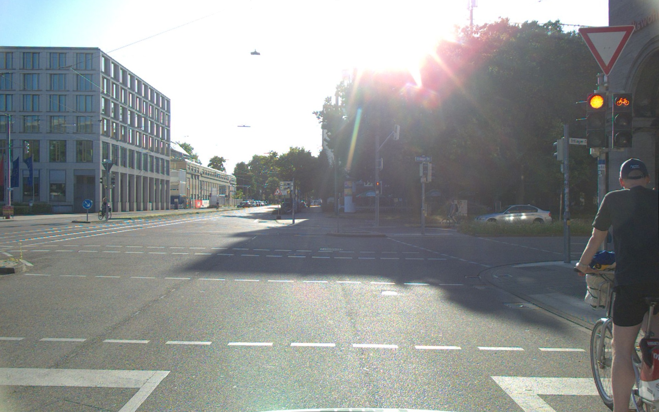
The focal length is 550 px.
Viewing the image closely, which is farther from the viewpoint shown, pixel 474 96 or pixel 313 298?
pixel 474 96

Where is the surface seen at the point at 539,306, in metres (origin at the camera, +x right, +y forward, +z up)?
(3.32, 9.02, -1.61)

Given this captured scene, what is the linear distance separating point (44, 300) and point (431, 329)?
5832 mm

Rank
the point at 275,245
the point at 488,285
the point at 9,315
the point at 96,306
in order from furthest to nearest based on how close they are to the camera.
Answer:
1. the point at 275,245
2. the point at 488,285
3. the point at 96,306
4. the point at 9,315

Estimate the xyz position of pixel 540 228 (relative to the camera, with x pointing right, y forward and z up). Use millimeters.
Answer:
(9241, 24923, -1114)

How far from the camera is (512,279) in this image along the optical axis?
462 inches

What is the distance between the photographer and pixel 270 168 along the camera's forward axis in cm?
7908

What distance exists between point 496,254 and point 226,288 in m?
10.1

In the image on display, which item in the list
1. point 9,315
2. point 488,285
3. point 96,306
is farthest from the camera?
point 488,285

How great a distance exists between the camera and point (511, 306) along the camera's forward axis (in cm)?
891

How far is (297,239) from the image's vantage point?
22.7 metres

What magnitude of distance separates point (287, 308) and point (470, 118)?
35.4 metres

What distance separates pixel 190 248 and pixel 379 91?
99.8 ft

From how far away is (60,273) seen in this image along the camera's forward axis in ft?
37.7

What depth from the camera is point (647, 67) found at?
13.2m

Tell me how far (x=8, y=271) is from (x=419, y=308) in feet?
27.3

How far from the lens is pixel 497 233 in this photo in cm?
2423

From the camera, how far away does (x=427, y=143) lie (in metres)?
42.8

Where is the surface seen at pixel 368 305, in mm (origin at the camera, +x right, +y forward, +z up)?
(520, 8697, -1538)

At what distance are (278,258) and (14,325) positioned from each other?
9.25 metres

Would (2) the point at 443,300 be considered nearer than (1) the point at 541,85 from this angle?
Yes

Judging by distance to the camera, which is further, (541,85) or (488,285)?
(541,85)

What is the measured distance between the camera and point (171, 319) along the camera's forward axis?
7353 millimetres
